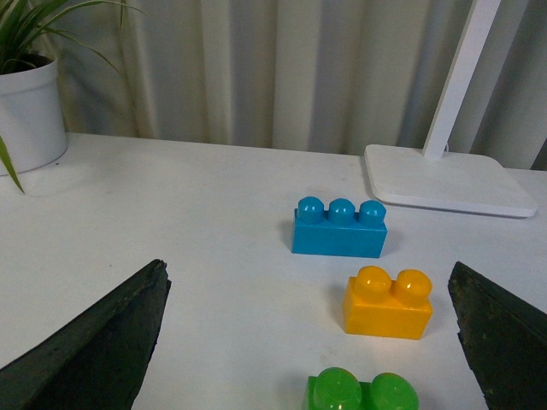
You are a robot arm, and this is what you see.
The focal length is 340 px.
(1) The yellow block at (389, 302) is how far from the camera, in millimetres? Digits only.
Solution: 269
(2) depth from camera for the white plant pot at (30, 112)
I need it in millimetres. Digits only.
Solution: 454
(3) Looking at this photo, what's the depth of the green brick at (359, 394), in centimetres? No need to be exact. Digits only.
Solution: 19
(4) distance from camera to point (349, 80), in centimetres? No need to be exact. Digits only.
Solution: 60
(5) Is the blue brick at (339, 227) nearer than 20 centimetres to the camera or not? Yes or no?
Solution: no
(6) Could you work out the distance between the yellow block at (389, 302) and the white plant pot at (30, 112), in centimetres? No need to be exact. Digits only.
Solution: 50
